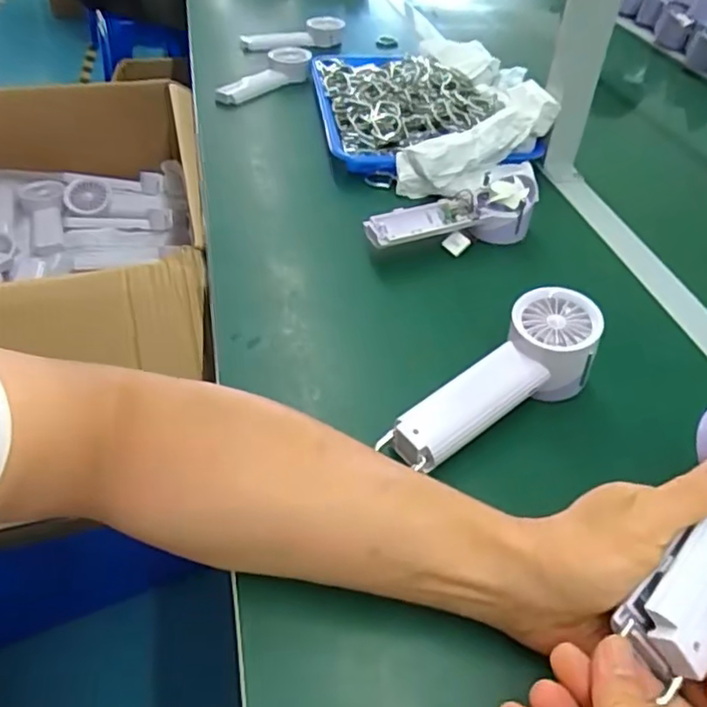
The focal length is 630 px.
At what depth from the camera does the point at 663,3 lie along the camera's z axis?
3.975 ft

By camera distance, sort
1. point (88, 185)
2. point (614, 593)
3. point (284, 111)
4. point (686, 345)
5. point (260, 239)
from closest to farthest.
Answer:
point (614, 593) → point (686, 345) → point (260, 239) → point (284, 111) → point (88, 185)

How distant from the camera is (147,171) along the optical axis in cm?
99.5

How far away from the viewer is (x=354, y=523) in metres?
0.328

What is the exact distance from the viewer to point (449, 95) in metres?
0.804

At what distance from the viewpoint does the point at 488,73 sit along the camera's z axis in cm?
83.5

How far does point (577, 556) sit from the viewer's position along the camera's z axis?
0.299 meters

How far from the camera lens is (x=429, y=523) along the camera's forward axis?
0.322 m

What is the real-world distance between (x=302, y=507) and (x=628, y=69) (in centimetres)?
158.0

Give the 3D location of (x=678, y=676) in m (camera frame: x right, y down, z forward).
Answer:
(0.146, 0.145, 0.281)

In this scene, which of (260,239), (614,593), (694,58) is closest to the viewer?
(614,593)

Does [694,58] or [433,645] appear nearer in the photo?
[433,645]

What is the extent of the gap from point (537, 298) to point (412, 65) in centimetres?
50.7

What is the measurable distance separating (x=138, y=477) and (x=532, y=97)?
628mm

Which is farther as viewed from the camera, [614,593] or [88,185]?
[88,185]

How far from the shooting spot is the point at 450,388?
434mm

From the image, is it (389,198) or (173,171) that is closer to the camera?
(389,198)

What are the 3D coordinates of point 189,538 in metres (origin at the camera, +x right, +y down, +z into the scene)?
(-0.088, 0.099, 0.344)

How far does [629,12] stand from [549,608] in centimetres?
140.1

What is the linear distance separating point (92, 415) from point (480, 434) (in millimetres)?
247

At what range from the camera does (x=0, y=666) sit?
3.447 feet

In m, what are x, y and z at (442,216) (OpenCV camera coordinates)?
(0.090, -0.137, 0.620)

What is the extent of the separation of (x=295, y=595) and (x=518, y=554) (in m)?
0.128
